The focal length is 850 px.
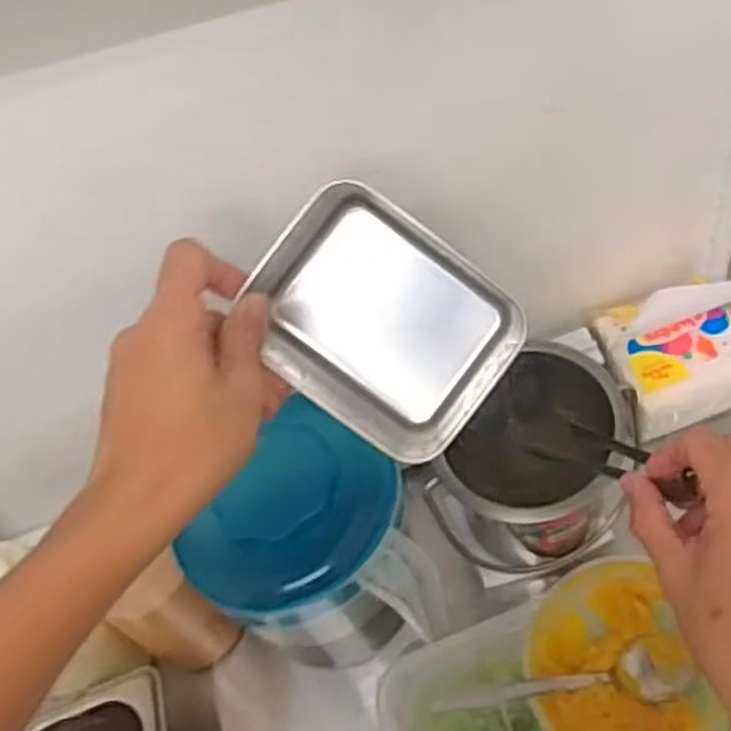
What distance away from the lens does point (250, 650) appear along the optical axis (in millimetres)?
913

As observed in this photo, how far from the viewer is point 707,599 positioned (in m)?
0.361

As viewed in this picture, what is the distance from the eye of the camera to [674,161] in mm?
592

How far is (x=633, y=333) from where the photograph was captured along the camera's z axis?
646 mm

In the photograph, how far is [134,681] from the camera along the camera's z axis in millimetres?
601

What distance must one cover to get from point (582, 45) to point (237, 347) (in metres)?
0.261

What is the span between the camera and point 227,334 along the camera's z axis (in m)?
0.420

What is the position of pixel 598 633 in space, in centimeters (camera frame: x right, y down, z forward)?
(14.4, 16.1, 52.8)

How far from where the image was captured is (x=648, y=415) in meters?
0.636

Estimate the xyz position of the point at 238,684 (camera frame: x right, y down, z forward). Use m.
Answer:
(-0.116, 0.305, 0.911)

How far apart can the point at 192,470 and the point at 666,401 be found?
1.272 feet

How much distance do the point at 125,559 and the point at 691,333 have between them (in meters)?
0.451

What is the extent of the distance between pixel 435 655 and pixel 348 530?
105mm

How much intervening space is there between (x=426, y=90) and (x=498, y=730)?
38.0cm

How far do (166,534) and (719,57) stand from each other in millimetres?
442

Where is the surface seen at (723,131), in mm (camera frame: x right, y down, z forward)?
(264, -173, 581)

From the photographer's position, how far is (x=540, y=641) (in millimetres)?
523

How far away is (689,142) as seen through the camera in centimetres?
58.1
